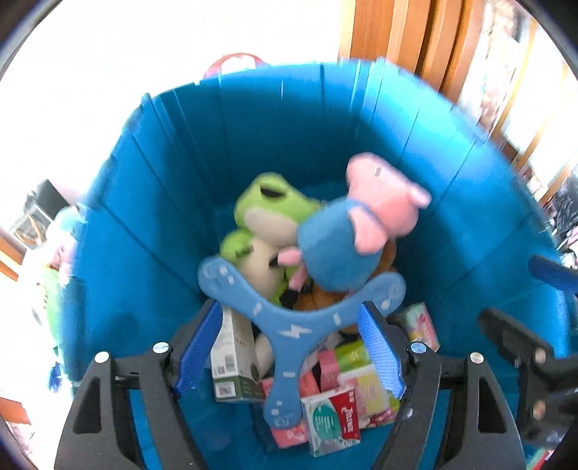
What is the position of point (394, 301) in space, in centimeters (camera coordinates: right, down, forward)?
(12.9, 7.1, 24.3)

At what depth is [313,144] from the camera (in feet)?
1.280

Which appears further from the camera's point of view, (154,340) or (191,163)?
(191,163)

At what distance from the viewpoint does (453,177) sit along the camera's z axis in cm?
19.9

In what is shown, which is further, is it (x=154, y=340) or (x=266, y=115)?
(x=266, y=115)

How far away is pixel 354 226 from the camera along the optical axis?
0.227 metres

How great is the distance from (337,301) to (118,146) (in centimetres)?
32.2

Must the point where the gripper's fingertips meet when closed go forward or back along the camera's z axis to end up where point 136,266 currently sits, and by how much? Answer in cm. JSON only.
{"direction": "forward", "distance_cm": 3.7}

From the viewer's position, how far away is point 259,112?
319mm

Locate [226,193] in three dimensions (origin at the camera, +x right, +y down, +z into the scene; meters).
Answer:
(-0.130, -0.103, 0.447)

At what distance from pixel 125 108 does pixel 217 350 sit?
629 millimetres

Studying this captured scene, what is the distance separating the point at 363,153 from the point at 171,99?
1.131ft

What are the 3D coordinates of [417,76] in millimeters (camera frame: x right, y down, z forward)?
(367, -475, 419)

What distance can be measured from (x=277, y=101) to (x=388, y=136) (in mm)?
184

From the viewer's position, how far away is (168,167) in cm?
27.5

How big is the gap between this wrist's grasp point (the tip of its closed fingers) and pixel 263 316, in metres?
0.142

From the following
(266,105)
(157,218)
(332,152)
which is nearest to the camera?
(157,218)

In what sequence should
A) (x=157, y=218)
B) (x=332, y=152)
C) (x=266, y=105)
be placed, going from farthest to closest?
(x=332, y=152) > (x=266, y=105) > (x=157, y=218)

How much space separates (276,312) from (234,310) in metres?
0.059

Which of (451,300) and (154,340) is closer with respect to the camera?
(154,340)

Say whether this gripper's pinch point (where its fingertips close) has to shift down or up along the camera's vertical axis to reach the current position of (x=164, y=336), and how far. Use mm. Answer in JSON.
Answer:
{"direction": "down", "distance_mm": 55}

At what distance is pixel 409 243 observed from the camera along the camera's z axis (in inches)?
12.38

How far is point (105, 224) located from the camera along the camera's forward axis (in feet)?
0.439

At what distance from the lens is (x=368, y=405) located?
0.226 metres

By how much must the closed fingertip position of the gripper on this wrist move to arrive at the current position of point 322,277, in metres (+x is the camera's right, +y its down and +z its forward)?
(0.039, 0.004, 0.118)

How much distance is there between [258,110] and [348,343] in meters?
0.384

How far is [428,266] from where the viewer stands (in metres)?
0.277
